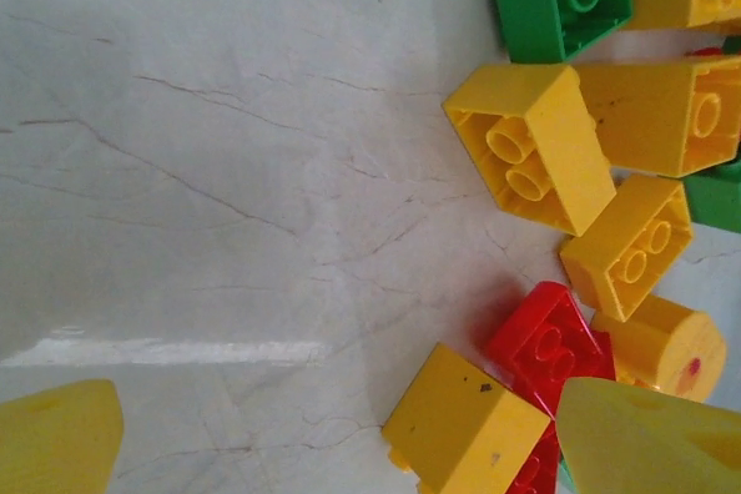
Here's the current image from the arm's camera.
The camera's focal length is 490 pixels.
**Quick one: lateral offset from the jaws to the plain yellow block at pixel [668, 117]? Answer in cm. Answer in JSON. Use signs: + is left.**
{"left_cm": -9.5}

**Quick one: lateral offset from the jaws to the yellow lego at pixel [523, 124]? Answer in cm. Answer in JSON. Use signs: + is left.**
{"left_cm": -5.0}

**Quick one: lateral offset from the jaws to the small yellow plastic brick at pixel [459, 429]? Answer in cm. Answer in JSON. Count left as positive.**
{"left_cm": -3.8}

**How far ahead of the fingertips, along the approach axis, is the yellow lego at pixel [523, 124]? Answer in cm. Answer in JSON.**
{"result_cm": 6.2}

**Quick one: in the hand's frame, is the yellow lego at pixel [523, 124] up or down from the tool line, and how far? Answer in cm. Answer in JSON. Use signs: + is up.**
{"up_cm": 3.8}

